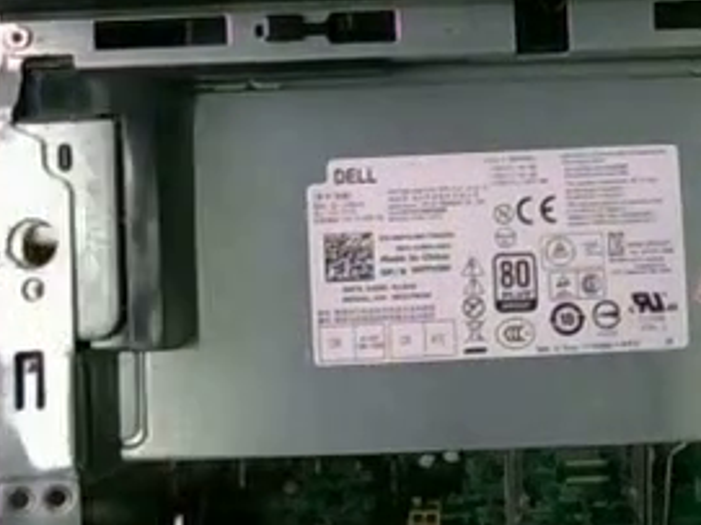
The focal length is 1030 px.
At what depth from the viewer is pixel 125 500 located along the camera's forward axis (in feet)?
0.80

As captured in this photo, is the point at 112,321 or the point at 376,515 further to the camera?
the point at 376,515

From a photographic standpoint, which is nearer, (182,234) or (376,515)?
(182,234)

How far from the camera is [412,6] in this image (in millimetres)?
205

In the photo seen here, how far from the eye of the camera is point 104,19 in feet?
0.69

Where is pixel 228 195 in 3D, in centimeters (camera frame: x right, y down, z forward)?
(-2.5, -1.4, 21.8)

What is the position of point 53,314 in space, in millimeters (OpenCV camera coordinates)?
(-57, 10, 207)

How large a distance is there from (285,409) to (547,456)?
0.16 metres

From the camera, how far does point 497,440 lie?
210mm

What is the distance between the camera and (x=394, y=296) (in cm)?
21.3

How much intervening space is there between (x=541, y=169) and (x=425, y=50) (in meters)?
0.03

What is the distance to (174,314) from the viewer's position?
0.21 m

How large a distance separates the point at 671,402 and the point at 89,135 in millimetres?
129

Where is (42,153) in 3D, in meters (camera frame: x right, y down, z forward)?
(-0.060, -0.021, 0.208)

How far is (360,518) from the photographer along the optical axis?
0.35m

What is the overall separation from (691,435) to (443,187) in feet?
0.24

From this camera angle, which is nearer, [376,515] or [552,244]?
[552,244]

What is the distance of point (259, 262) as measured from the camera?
0.710ft

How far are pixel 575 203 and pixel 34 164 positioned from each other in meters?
0.11

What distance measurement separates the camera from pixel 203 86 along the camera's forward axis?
0.22m

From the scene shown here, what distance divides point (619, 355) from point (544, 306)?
1.9cm
